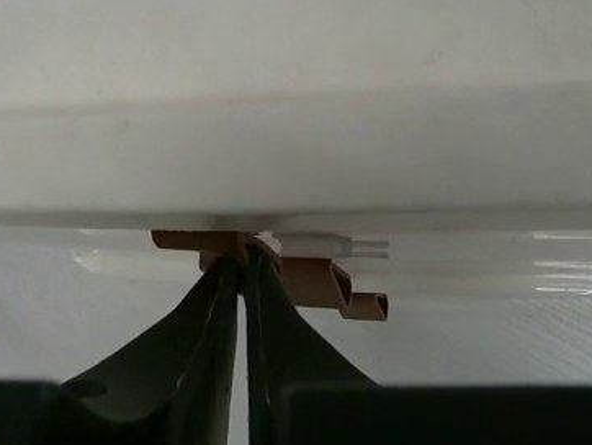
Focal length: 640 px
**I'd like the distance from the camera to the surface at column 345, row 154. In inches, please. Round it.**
About 4 inches

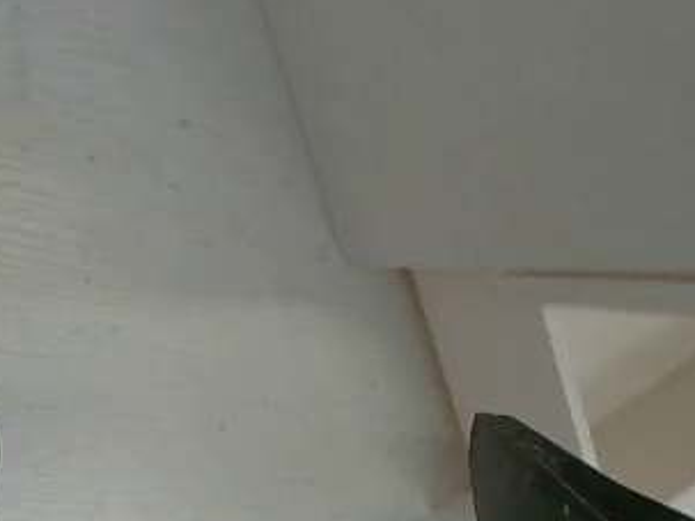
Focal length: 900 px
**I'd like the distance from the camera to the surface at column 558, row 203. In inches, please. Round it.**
About 9 inches

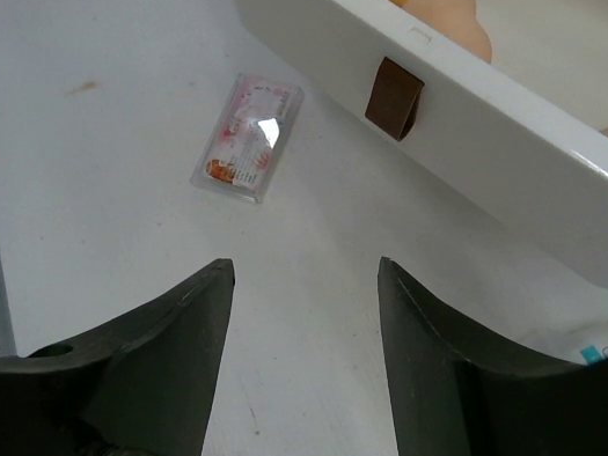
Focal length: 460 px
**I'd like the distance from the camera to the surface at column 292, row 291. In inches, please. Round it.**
About 14 inches

